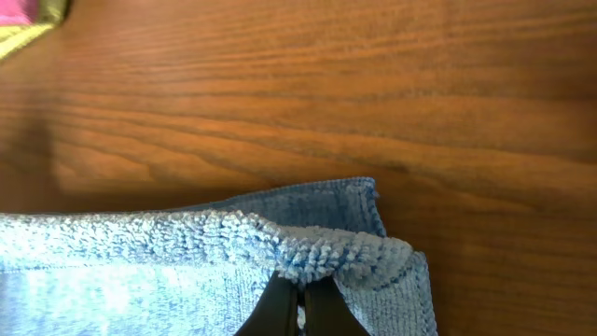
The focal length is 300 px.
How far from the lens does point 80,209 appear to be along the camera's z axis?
0.220 metres

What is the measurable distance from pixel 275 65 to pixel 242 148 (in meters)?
0.056

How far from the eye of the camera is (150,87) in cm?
23.0

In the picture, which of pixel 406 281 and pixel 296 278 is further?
pixel 406 281

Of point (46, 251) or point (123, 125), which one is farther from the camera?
point (123, 125)

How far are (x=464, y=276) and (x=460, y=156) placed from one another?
1.96 inches

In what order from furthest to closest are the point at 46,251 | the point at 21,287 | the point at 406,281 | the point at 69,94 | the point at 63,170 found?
1. the point at 69,94
2. the point at 63,170
3. the point at 21,287
4. the point at 46,251
5. the point at 406,281

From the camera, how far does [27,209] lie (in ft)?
0.807

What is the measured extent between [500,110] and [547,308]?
0.256ft

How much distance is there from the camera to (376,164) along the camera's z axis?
144 millimetres

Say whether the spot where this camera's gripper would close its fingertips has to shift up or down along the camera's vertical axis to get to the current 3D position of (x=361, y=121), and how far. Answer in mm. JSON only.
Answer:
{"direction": "up", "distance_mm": 58}

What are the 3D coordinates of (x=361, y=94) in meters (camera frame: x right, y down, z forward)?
(0.034, -0.038, 0.158)

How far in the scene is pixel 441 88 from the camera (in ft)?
0.469

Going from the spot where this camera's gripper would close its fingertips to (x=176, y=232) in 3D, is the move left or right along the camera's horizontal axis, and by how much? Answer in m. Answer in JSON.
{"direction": "left", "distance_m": 0.055}

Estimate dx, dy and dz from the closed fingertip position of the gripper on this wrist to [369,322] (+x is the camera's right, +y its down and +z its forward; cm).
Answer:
(2.9, 2.5, 2.0)

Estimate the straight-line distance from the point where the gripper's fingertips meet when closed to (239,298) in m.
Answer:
0.062

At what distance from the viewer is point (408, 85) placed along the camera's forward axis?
0.150m

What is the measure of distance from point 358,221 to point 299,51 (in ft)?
0.357

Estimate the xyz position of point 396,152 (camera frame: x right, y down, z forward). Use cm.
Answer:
(4.8, -0.7, 14.2)

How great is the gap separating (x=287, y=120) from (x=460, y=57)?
92mm

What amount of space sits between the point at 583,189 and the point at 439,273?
0.061 metres

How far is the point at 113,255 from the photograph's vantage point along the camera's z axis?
6.14 inches

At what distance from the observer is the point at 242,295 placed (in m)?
0.143

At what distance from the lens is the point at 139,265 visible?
0.160 m

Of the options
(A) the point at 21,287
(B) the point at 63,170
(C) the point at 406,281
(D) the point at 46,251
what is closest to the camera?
(C) the point at 406,281

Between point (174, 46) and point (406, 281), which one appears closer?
point (406, 281)

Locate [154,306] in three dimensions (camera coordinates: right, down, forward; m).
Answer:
(-0.075, 0.074, 0.160)
